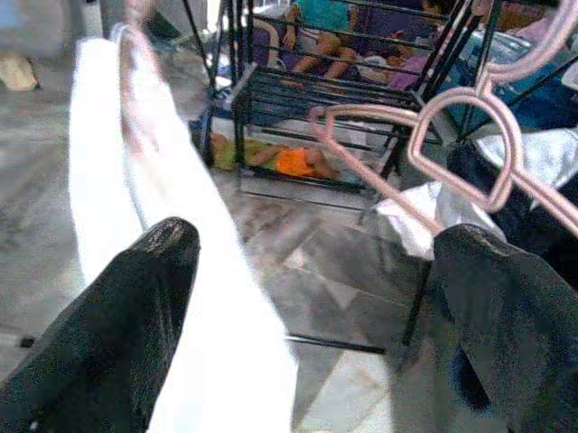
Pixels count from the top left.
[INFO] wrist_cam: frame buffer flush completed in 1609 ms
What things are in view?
In view are pink hangers, white cloth, a black metal rack, dark gripper fingers, a tiled floor, and people in the background.
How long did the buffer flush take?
The frame buffer flush took 1609 ms.
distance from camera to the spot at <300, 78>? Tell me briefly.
I'd estimate 43 inches.
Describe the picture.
Two dark gripper fingers reach toward white cloth and pink hangers above a grey tiled floor, with a black metal rack and people resting behind.
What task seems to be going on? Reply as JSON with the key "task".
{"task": "handling laundry and clothes hangers"}
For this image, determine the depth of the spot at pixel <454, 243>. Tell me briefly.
4 inches.
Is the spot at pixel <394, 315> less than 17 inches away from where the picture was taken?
no
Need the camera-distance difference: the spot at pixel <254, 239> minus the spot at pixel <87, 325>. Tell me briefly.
The spot at pixel <254, 239> is 42 inches farther back.
